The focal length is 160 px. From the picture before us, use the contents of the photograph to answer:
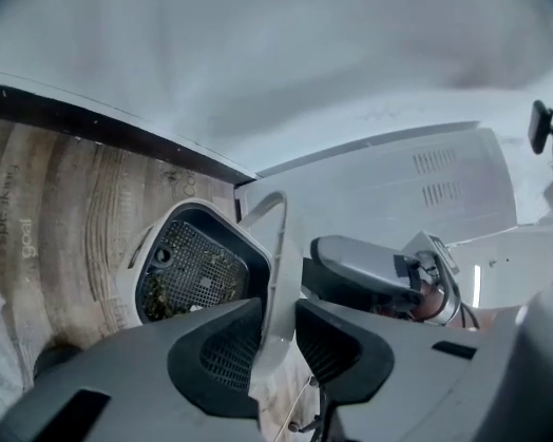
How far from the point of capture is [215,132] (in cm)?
27.8

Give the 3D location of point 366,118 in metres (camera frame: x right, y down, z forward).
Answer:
(0.187, -0.214, 0.274)

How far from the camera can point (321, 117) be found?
0.896 feet

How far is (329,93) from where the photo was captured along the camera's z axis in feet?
0.701

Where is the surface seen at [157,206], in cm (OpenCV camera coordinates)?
(-25.3, -3.3, 29.4)

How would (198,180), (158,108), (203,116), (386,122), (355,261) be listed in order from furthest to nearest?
(198,180) → (386,122) → (203,116) → (158,108) → (355,261)

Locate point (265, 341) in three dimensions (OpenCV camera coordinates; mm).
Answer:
(-7, 74, 84)

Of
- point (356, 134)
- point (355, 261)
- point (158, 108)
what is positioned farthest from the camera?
point (356, 134)

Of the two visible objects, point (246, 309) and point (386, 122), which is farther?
point (386, 122)

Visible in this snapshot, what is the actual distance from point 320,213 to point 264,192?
0.179 meters

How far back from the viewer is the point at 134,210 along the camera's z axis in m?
0.249

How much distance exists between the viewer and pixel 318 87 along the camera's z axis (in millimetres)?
202

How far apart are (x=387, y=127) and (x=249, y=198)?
0.423 metres

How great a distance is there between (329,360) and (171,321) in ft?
0.265

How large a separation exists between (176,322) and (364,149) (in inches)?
17.58

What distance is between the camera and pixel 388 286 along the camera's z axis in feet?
0.319

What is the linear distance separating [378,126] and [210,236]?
42.4 centimetres

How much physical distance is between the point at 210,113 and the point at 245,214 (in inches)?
12.42

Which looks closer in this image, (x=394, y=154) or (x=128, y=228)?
(x=128, y=228)

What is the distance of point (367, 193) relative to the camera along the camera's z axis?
340 millimetres

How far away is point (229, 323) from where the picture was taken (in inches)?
2.59

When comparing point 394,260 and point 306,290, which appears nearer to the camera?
point 394,260

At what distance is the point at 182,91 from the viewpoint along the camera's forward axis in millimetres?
170
